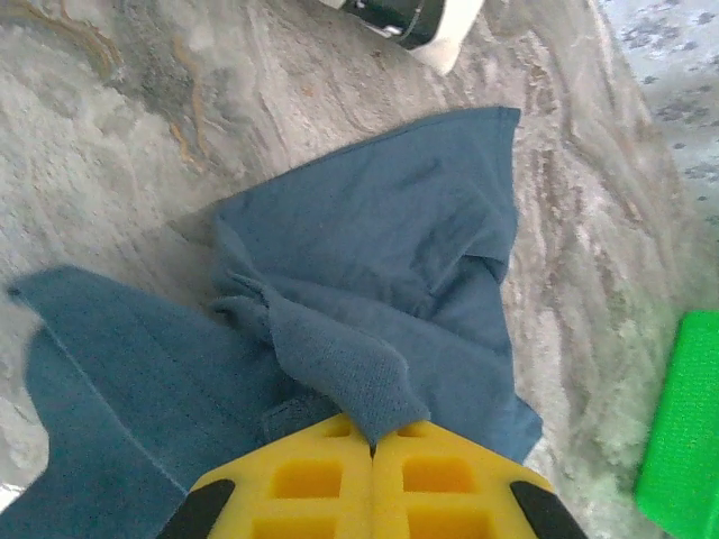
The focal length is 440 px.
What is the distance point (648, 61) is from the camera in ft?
1.559

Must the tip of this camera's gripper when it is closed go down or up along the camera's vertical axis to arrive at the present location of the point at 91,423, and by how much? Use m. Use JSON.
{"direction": "down", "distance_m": 0.028}

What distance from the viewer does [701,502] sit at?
22.52 inches

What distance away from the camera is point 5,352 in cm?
20.1

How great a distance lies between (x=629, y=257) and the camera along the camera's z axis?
543mm

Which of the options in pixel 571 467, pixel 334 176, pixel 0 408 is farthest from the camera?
pixel 571 467

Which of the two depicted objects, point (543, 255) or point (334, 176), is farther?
point (543, 255)

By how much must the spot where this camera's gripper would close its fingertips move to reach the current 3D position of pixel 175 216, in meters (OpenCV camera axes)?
(-0.104, -0.064, 0.145)

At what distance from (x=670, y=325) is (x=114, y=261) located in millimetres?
715

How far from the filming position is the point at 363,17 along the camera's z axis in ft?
0.806

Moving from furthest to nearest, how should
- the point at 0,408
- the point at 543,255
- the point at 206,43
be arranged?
the point at 543,255 → the point at 206,43 → the point at 0,408

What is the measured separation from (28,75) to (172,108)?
61mm

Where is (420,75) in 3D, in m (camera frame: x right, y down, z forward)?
(0.041, -0.143, 0.323)

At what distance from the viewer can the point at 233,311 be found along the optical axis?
0.769 ft

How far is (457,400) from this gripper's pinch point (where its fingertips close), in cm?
26.9

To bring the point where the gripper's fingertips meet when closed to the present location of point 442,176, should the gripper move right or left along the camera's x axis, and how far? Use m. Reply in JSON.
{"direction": "right", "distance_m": 0.057}

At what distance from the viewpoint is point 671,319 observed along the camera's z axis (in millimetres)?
640

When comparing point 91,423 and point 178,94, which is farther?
point 178,94

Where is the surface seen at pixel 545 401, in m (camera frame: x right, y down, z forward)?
(0.192, 0.140, 0.467)

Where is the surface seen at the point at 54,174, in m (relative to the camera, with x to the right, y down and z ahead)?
(-0.146, -0.045, 0.205)

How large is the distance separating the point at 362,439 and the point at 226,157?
0.212 m

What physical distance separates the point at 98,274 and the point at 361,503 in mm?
193

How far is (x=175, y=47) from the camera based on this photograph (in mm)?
228

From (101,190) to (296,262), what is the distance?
11.1 cm

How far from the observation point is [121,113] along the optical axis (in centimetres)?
21.8

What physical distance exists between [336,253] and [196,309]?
94 millimetres
